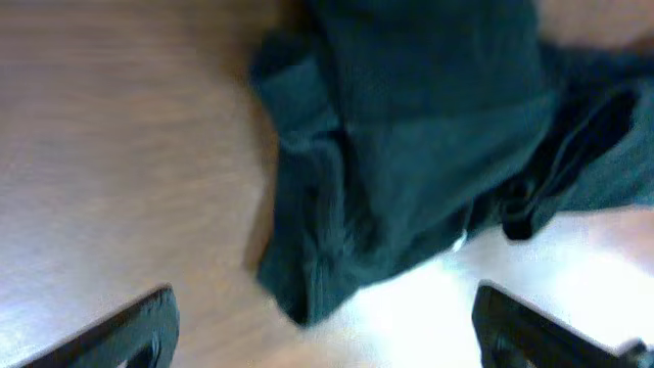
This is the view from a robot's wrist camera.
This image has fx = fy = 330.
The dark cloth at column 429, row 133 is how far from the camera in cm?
13.3 cm
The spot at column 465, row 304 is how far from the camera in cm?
27.6 cm
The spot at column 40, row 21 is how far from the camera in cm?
10.6 cm
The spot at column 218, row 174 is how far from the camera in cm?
14.9 cm
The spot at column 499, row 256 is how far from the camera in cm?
26.9 cm
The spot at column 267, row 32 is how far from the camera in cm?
13.4 cm
